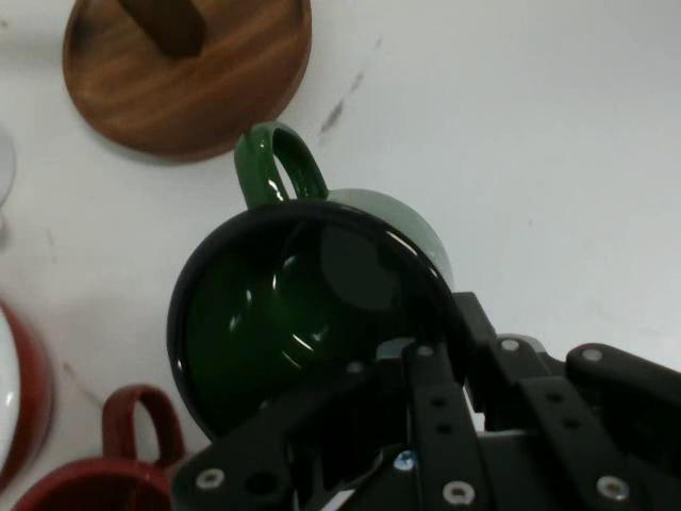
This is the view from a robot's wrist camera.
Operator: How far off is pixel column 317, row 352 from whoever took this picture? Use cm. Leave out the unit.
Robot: 23.3
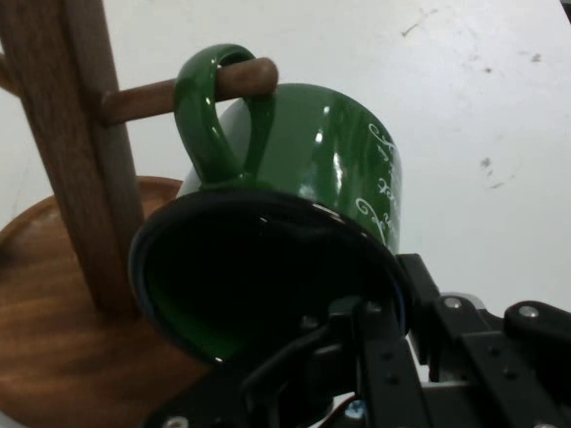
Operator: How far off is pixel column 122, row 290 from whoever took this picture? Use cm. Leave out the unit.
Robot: 25.3
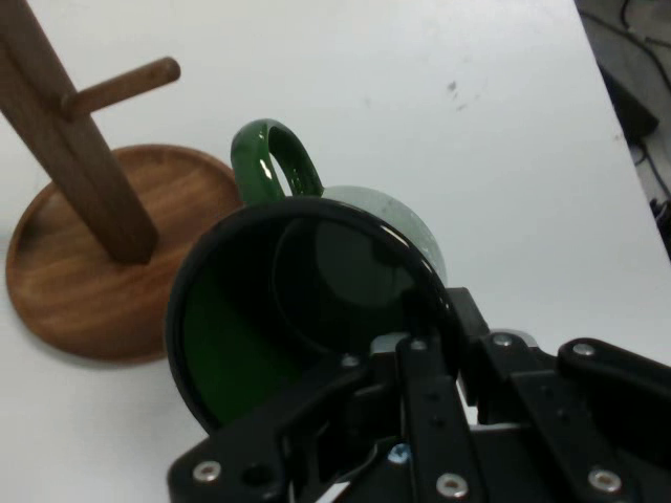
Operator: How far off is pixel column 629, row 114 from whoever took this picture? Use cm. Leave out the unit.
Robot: 113.0
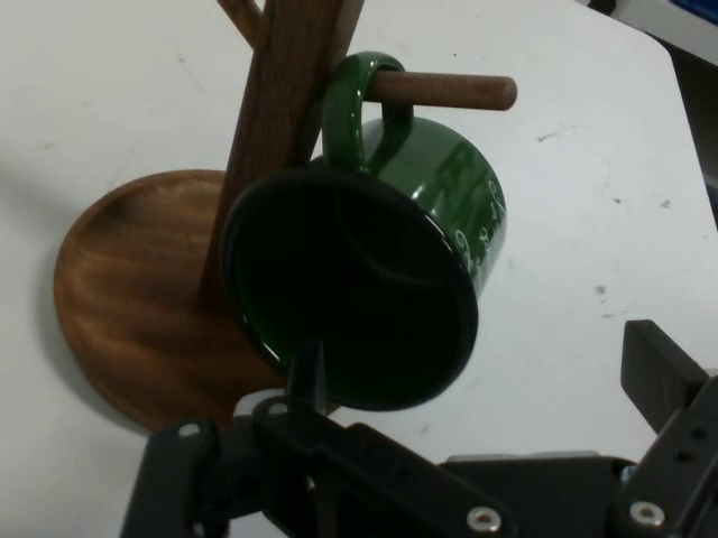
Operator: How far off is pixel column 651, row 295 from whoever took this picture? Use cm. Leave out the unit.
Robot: 43.7
